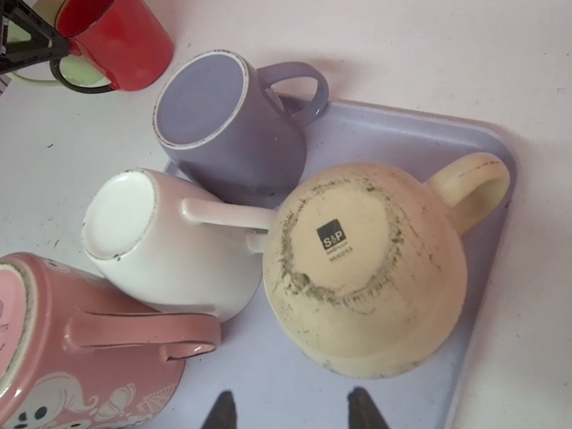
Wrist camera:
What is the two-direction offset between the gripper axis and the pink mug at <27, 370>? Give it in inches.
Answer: The alignment correction needed for the pink mug at <27, 370> in the tool frame is 4.6 inches to the left and 2.2 inches down.
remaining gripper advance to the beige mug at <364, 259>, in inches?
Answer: I'd say 2.5 inches.
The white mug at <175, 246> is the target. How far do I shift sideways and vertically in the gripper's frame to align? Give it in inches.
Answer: Go 2.2 inches to the left and 1.0 inches down.
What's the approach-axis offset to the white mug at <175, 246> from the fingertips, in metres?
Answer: Looks like 0.108 metres.
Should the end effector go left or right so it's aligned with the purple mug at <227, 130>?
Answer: I'm going with left.
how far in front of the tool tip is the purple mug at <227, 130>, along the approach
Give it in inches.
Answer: That'd be 6.1 inches.
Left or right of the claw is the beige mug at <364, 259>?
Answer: From what I can see, right.
